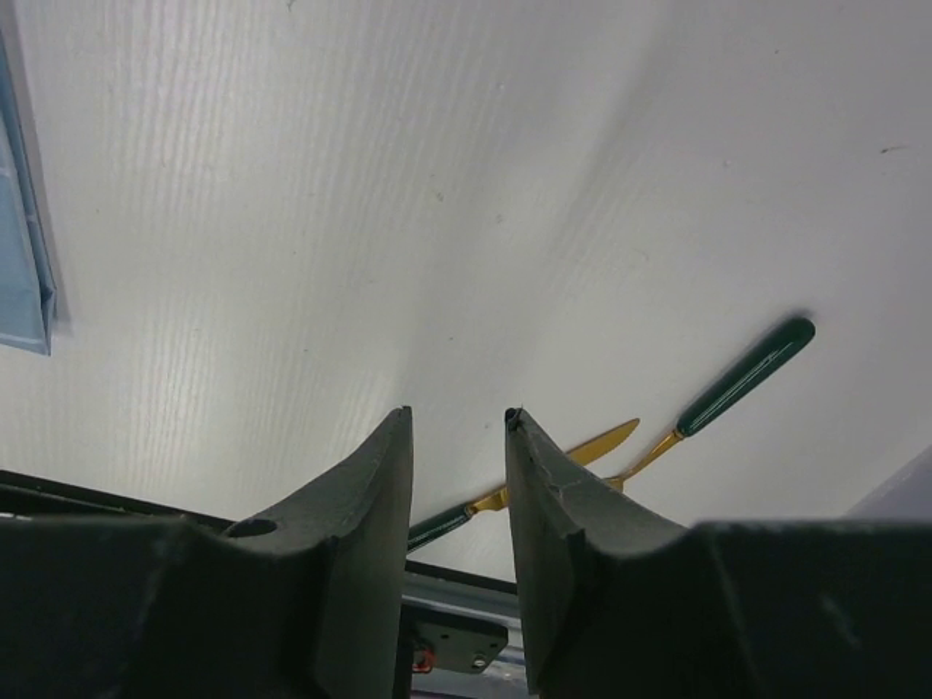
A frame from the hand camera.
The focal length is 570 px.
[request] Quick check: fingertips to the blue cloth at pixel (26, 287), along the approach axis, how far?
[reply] 10.0cm.
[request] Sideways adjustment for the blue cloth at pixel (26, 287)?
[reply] Left: 19.3cm.
